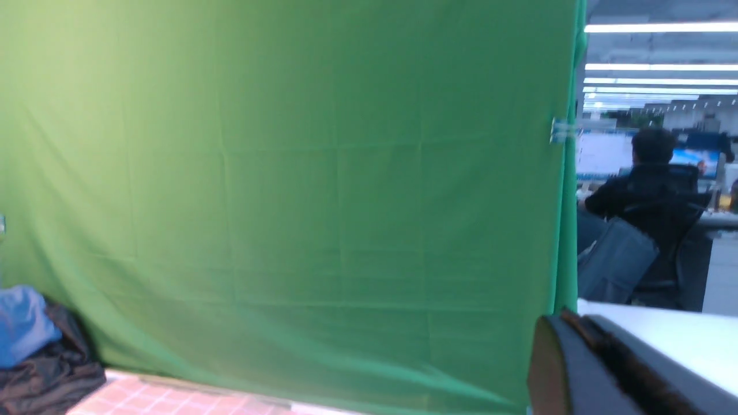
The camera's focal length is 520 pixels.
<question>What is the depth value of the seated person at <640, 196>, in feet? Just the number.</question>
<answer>8.2</answer>
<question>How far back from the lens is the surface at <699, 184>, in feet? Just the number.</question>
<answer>8.8</answer>
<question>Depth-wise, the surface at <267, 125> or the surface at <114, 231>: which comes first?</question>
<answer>surface at <267, 125></answer>
